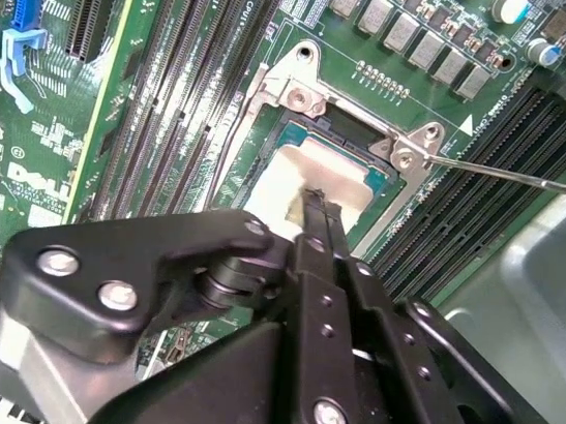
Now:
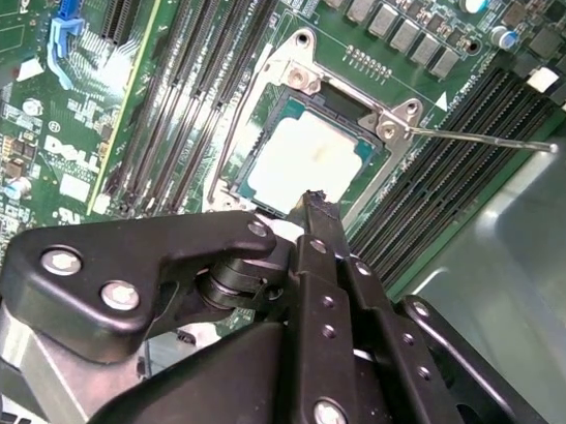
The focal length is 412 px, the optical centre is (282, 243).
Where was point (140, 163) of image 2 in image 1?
[117, 194]
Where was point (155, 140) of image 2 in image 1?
[134, 168]
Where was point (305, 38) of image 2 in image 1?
[308, 52]
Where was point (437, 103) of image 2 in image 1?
[461, 127]
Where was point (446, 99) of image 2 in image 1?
[472, 123]
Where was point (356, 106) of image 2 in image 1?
[367, 130]
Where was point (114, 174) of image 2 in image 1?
[86, 207]
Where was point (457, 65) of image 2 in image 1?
[487, 84]
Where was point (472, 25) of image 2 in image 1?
[506, 37]
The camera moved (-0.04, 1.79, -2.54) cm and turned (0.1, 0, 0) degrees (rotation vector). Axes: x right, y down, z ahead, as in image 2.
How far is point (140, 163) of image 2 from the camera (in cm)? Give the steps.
Match in image 1: (117, 194)
Lens distortion: small
Corrected for the turn = (117, 194) rotated by (-0.1, 0, 0) degrees = (117, 195)
Disparity in y = 195 - 163 = 32 px
Pixels from centre = 195 - 243 = -48 px
Depth = (focal length × move down - pixels from centre × move ahead) / disparity = (412 × 1.79 - (-48) × (-2.54)) / 32 = (737.48 - 121.92) / 32 = 615.56 / 32 = 19.2 cm
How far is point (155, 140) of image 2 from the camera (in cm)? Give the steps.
Match in image 1: (134, 168)
Lens distortion: small
Corrected for the turn = (134, 168) rotated by (-0.1, 0, 0) degrees = (134, 169)
Disparity in y = 169 - 140 = 29 px
Pixels from centre = 169 - 243 = -74 px
Depth = (focal length × move down - pixels from centre × move ahead) / disparity = (412 × 1.79 - (-74) × (-2.54)) / 29 = (737.48 - 187.96) / 29 = 549.52 / 29 = 18.9 cm
